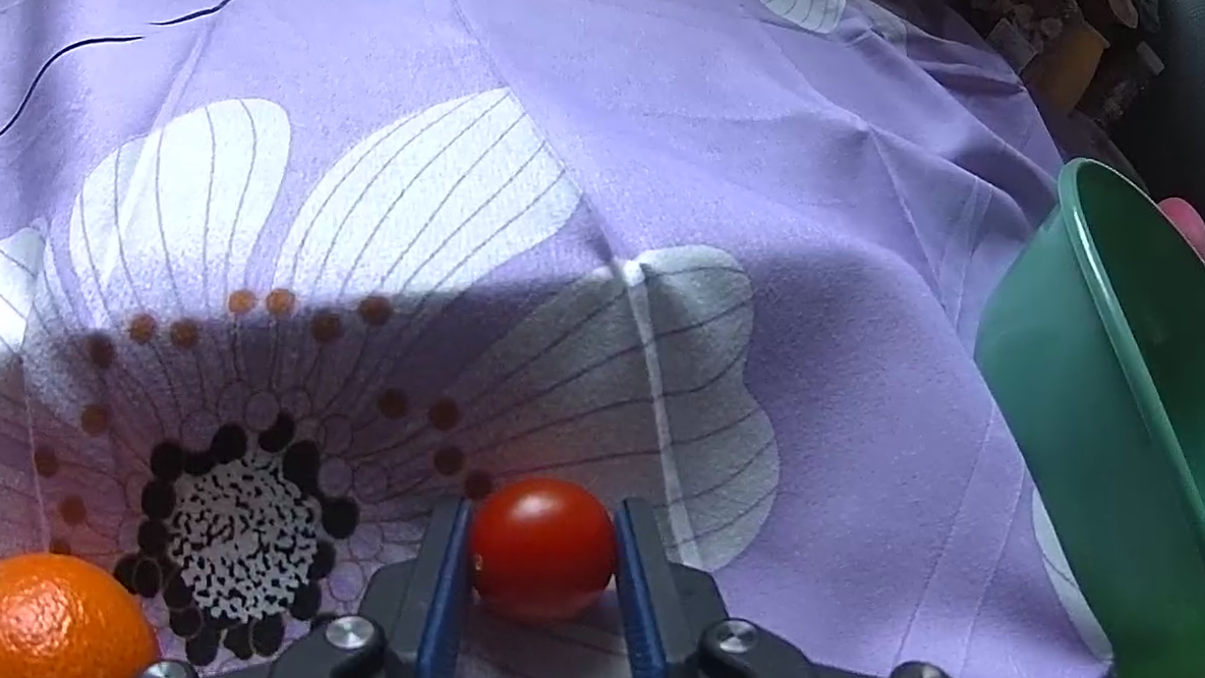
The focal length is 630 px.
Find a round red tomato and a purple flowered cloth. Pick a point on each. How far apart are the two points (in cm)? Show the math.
Round red tomato: at (539, 542), depth ~ 10.4 cm
Purple flowered cloth: at (183, 243), depth ~ 11.3 cm
Offset across the image ~ 9.3 cm
Depth offset = 11.3 - 10.4 = 0.9 cm
Distance = sqrt(offset across the image**2 + depth offset**2) = sqrt(9.3**2 + 0.9**2) = 9.3 cm
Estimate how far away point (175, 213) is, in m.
0.119
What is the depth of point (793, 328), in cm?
14.3
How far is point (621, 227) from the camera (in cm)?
13.9
